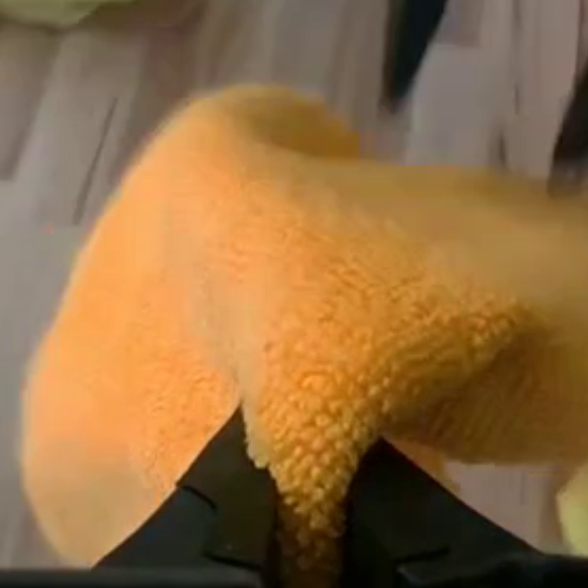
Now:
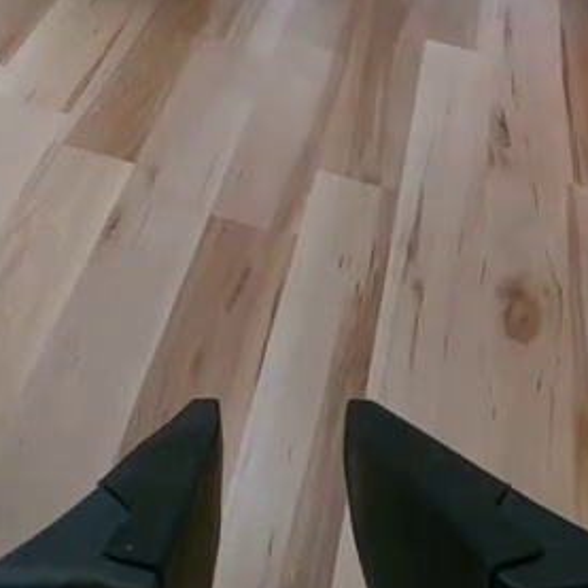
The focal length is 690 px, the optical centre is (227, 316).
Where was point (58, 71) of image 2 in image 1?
[62, 177]
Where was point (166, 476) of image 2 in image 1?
on the gripper
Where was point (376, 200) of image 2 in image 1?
hidden
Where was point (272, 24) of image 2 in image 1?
[260, 64]
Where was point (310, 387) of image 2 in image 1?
hidden
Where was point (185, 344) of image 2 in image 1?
hidden
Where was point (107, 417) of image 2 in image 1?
hidden
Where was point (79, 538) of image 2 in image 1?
on the gripper
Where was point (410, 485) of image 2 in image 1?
on the gripper
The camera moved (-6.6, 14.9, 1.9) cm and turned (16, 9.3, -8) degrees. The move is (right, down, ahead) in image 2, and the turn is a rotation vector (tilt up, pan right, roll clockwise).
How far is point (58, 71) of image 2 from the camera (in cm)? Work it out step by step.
In image 1: (62, 177)
Lens distortion: small
Corrected for the turn = (62, 177) rotated by (-16, -9.3, 8) degrees = (-49, 339)
Disparity in y = 339 - 71 = 268 px
Pixels from centre = 339 - 316 = 23 px
Depth = (focal length * move down - pixels from centre * move ahead) / disparity = (690 * 14.9 - 23 * 1.9) / 268 = (10281 - 43.7) / 268 = 10237.3 / 268 = 38.2 cm
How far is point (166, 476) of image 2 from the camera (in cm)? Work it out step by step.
In image 1: it moves with the camera, so can't triangulate
Depth ≈ 7.8 cm
